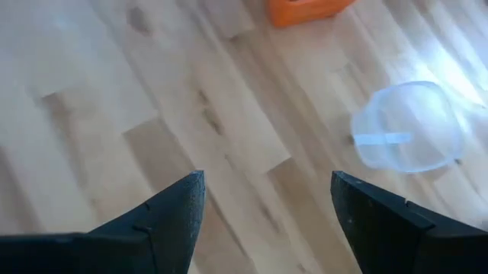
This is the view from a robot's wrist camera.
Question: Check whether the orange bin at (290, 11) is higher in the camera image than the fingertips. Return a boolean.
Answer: true

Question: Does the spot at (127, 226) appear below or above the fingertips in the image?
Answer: below

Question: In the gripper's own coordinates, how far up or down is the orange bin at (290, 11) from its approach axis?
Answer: 8.7 cm up

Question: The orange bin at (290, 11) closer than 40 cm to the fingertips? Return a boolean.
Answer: true

